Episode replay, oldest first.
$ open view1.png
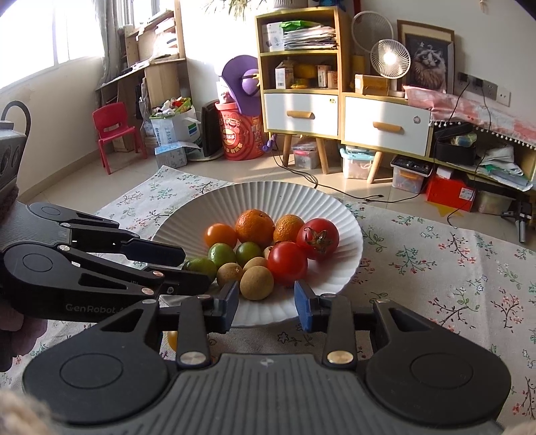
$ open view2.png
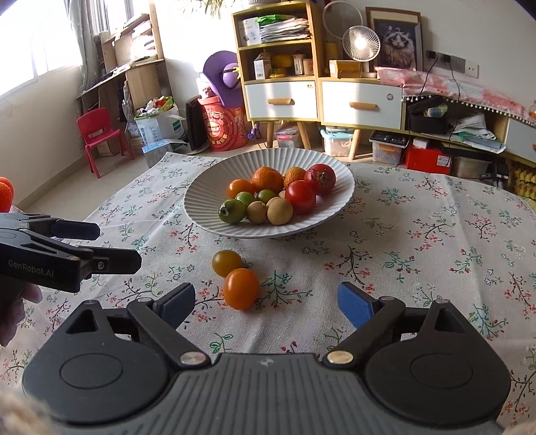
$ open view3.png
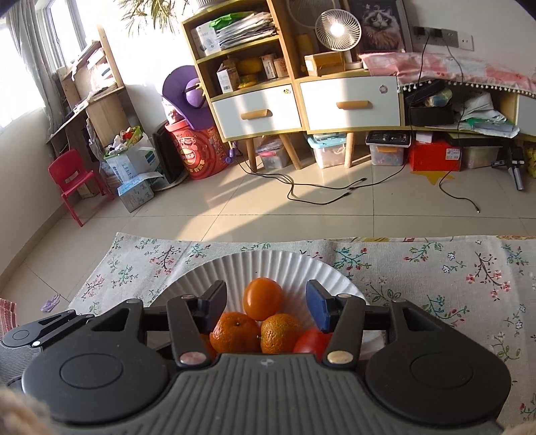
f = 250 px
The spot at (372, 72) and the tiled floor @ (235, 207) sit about 74.9 cm from each other.
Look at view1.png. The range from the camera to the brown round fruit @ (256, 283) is 18.8 cm.
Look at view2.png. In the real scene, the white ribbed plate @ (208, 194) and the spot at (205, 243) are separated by 7.0 cm, point to point.
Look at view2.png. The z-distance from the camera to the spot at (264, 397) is 4.3 cm.
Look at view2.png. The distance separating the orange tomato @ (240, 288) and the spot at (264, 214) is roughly 8.9 cm.
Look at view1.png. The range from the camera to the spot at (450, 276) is 20.9 cm.
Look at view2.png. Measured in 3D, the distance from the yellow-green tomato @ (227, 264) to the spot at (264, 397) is 19.2 cm.
